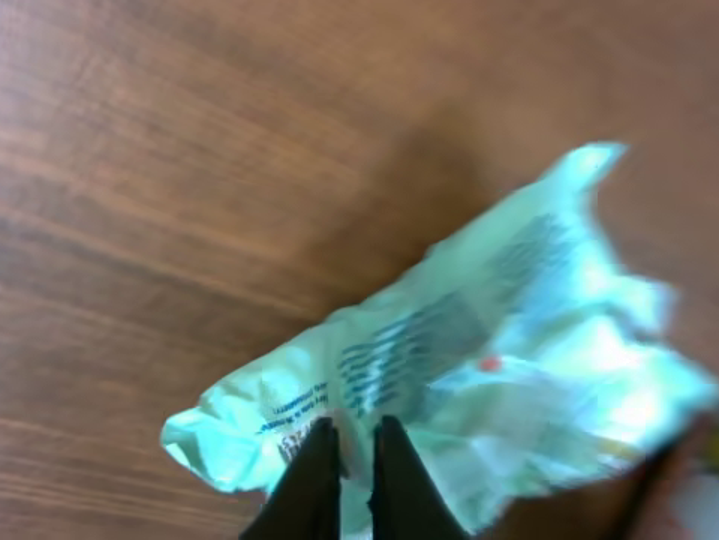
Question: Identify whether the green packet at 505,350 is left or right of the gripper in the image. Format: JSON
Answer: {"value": "right"}

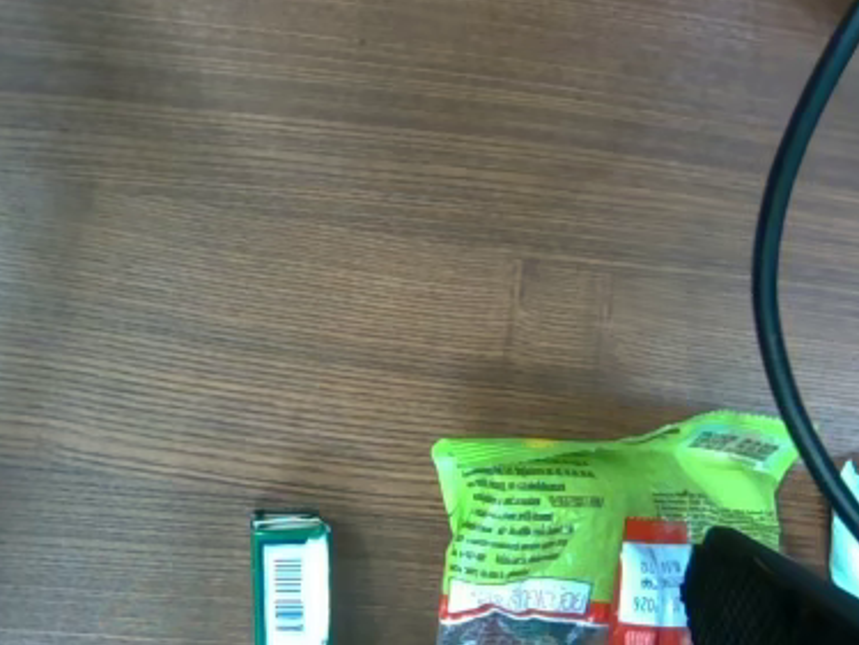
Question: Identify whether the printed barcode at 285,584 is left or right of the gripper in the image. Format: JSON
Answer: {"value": "left"}

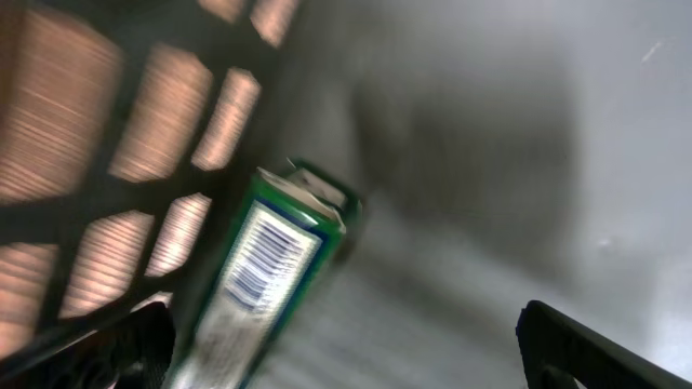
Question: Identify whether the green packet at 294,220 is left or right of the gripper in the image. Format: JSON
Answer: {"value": "left"}

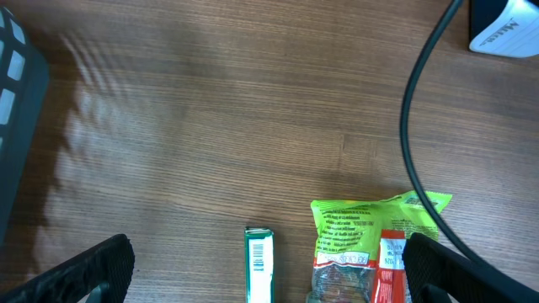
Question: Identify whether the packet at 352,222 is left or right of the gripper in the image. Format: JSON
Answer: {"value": "right"}

